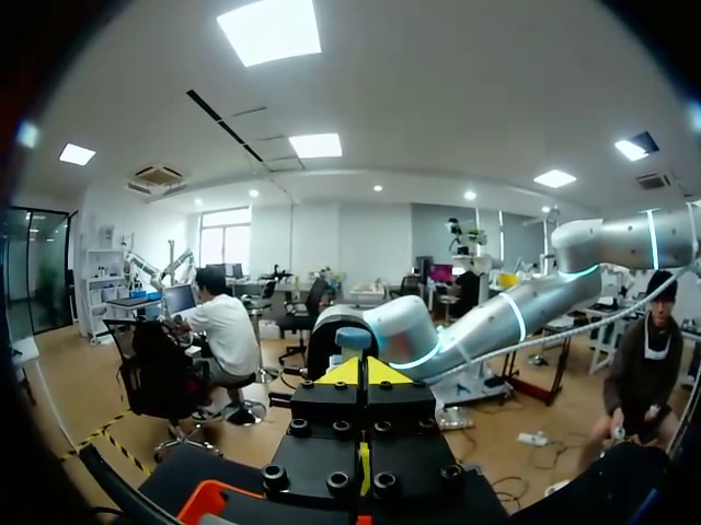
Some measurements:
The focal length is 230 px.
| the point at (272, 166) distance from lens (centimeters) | 308.0 |
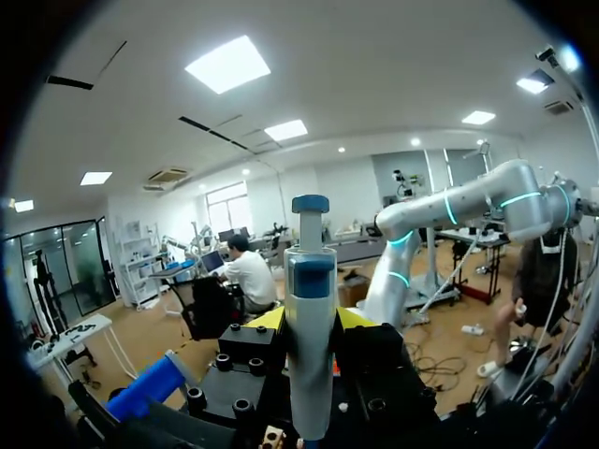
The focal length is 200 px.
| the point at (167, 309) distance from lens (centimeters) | 281.4 |
